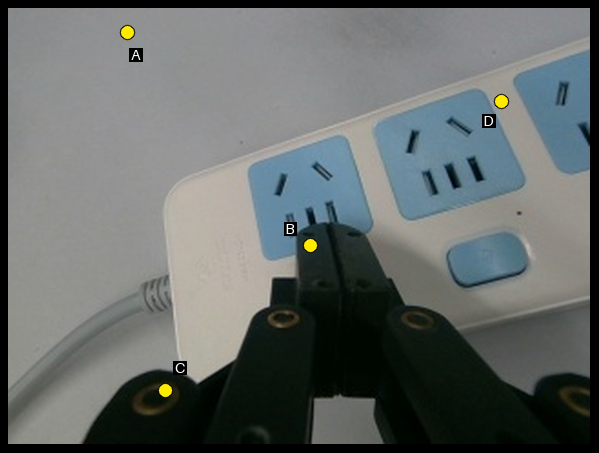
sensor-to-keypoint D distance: 116 mm
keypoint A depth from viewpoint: 213 mm
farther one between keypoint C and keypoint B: Keypoint B
